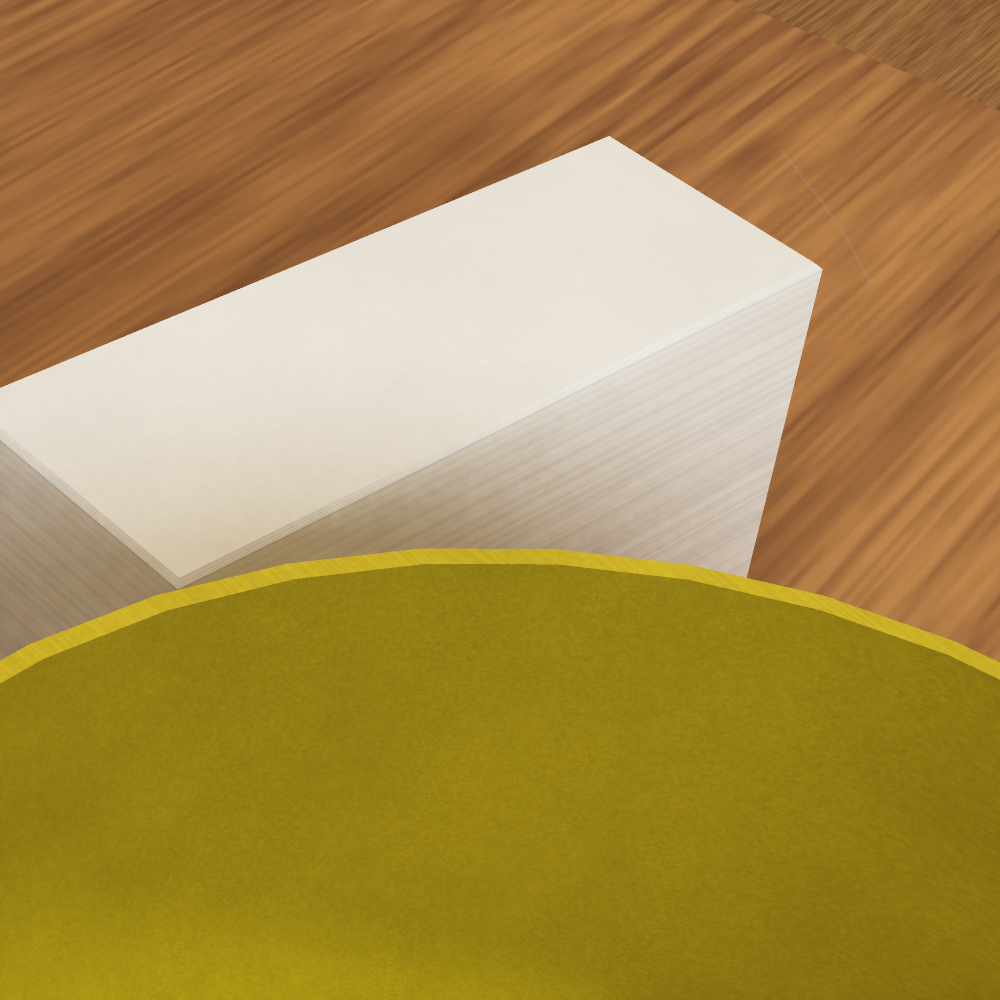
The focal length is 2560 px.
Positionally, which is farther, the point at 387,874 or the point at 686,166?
the point at 686,166

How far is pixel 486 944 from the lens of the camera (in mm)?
366

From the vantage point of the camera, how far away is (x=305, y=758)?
1.100 feet

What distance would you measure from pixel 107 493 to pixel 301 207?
0.224 meters

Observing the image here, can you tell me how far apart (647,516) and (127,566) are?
0.116m

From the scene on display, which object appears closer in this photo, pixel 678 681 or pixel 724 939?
pixel 678 681

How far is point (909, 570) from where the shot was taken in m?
0.518

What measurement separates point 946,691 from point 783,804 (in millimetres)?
32

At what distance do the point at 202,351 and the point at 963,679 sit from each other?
14.7cm

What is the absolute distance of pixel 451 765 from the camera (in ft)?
1.126

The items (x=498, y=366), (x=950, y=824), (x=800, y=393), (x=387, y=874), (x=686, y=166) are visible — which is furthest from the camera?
(x=686, y=166)

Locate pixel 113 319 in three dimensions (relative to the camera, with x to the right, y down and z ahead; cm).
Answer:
(-8.3, -3.9, 55.0)

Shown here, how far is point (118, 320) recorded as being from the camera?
55.0cm

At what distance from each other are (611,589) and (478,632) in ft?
0.059

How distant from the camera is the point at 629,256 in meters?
0.450

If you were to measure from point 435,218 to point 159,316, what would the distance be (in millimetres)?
120

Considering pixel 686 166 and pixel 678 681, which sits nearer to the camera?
pixel 678 681

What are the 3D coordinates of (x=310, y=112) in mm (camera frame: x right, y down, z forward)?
(-46, -95, 628)

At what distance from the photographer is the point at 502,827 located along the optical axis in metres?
0.352

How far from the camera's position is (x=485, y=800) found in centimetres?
34.8

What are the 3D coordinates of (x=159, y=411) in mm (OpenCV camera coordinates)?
(-53, -14, 398)

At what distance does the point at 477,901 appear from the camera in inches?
14.18

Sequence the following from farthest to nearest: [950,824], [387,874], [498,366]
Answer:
[498,366]
[387,874]
[950,824]
